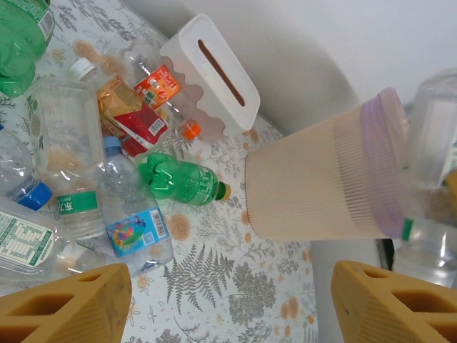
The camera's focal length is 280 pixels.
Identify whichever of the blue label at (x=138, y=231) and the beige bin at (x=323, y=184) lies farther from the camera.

Ranking the blue label at (x=138, y=231) and the beige bin at (x=323, y=184) by depth, the farther comes out as the beige bin.

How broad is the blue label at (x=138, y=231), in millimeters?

To grasp the blue label at (x=138, y=231), the gripper must open about 37 millimeters.

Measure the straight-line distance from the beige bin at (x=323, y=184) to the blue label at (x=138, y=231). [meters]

Measured in 3D, the distance from the beige bin at (x=323, y=184) to the blue label at (x=138, y=231) is 0.311 meters.

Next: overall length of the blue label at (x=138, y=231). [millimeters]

The span of the blue label at (x=138, y=231) along its longest direction is 61 millimeters.

